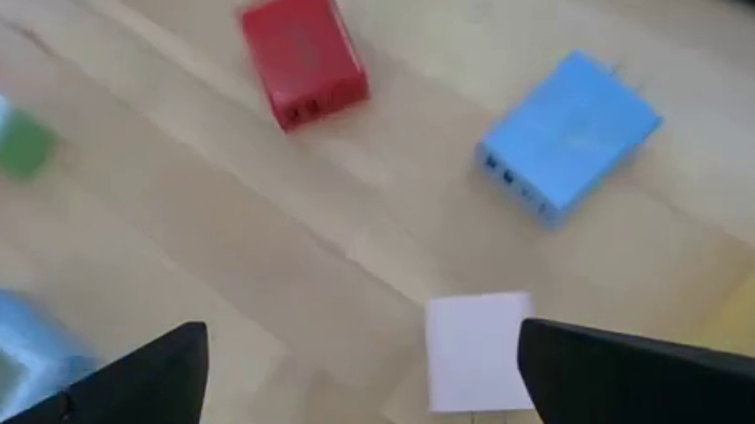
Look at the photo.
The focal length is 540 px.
Lining the jaws up with the red charger block at <313, 73> requires a translation of 1 inch left and 2 inches up.
Seen from the gripper's frame, the fingertips reach the blue block at <579, 123> by moving 4 inches right, 1 inch up and 5 inches forward.
Seen from the camera, the red charger block at <313, 73> lies at a depth of 9 inches.
